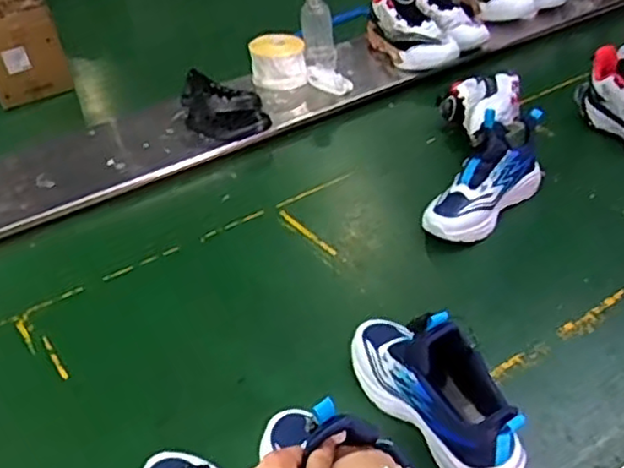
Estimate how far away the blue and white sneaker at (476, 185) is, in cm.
94.5
